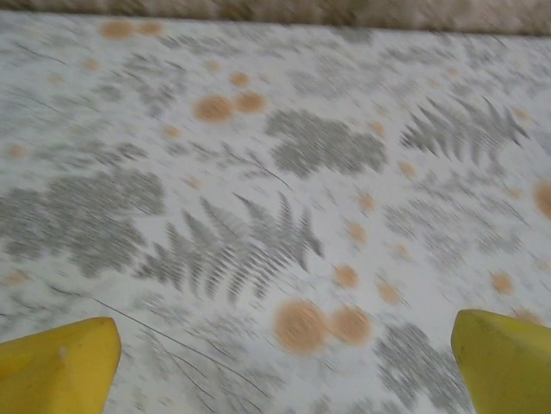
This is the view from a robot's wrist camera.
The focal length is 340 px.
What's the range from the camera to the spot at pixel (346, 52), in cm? 43
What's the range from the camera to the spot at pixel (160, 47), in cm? 41
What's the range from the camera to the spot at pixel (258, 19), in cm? 45
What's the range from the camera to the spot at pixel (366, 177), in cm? 34
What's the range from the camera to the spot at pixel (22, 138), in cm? 33
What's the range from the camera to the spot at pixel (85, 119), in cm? 34
